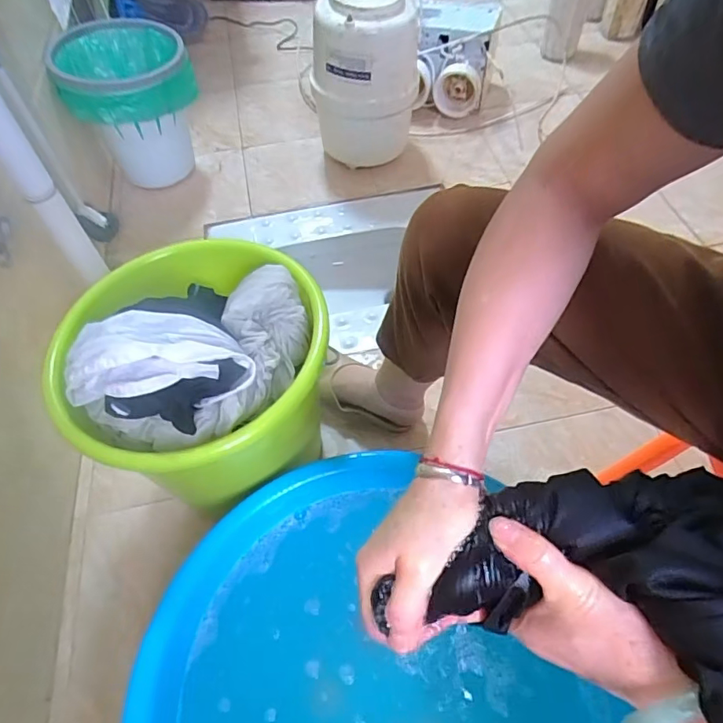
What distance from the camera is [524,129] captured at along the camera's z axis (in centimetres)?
129.1

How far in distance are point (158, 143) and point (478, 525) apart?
1.12 m

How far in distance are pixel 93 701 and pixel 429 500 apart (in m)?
0.60

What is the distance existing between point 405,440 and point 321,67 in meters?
0.76

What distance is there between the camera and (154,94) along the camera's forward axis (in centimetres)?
97.3

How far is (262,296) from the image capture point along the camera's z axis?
23.61 inches

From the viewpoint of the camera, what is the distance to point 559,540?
0.957 feet

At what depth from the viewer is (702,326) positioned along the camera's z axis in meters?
0.41

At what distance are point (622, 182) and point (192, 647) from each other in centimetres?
59.9

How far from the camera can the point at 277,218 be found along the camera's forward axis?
1148 millimetres

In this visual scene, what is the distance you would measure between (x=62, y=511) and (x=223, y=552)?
318mm

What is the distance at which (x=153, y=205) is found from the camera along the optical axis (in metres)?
1.16

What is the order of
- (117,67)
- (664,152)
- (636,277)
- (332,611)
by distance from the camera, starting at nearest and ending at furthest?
(664,152), (636,277), (332,611), (117,67)

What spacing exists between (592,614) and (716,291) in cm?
28.2

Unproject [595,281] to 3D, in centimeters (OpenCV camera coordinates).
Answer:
(18.1, -6.2, 39.3)

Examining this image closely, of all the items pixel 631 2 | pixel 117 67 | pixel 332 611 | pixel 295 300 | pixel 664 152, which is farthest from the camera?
pixel 631 2

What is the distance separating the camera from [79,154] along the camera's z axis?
41.76 inches

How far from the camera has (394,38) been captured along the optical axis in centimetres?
100.0

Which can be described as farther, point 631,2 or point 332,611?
point 631,2

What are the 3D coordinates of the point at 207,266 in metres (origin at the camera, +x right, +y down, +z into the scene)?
(-0.205, -0.126, 0.673)

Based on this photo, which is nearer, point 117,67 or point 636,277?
point 636,277

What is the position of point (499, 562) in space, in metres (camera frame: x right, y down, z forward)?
(0.081, 0.118, 0.298)
